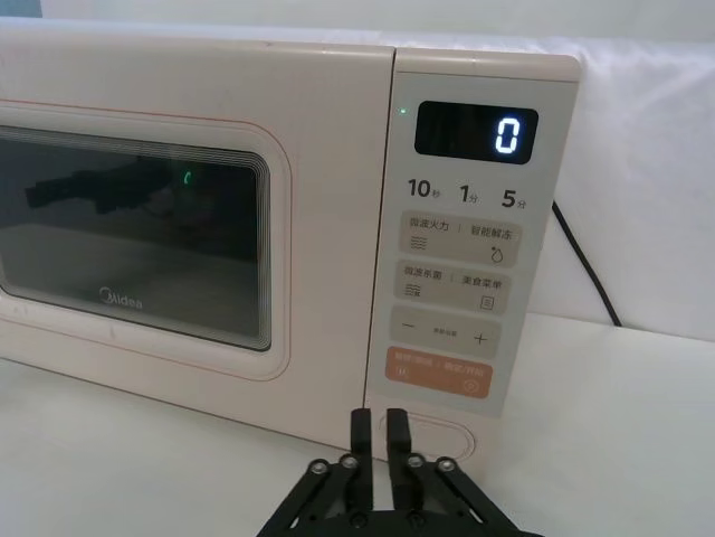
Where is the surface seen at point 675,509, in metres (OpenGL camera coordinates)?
(0.203, -0.151, -0.282)

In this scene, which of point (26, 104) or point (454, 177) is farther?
point (26, 104)

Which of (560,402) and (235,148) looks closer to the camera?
(235,148)

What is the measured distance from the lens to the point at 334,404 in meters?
0.28

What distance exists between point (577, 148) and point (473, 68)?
319 millimetres

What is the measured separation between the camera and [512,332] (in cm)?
23.0

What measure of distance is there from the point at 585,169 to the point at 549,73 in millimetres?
319

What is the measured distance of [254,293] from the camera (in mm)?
271

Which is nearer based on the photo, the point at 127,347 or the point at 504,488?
the point at 504,488

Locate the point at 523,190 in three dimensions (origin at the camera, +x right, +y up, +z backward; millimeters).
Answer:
(75, 39, -204)

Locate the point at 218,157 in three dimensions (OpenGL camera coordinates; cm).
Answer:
(-7.9, 6.6, -24.4)

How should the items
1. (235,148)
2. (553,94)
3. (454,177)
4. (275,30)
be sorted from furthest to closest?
(275,30), (235,148), (454,177), (553,94)

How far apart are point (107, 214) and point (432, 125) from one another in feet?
0.70

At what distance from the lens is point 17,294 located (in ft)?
1.10

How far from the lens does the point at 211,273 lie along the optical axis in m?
0.28

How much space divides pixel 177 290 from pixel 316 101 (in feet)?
0.51

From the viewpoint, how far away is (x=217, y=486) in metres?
0.28

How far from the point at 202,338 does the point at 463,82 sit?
0.23 metres

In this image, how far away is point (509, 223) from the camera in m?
0.21

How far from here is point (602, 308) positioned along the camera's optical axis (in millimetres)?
517

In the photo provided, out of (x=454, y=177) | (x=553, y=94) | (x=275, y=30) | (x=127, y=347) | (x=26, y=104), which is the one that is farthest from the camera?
(x=275, y=30)

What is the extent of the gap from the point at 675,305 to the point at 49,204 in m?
0.60

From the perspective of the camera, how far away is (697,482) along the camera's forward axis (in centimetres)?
30.4
